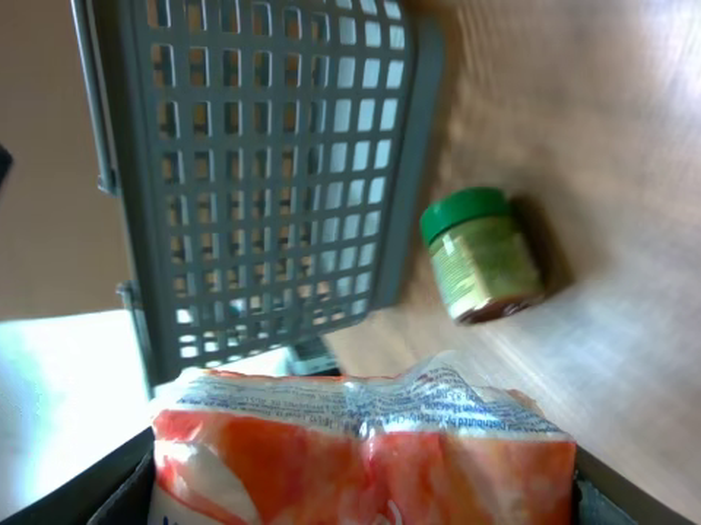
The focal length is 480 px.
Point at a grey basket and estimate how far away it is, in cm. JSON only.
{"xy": [262, 99], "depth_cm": 35.1}
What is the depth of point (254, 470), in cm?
6.8
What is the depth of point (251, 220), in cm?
40.1
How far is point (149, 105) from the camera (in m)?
0.316
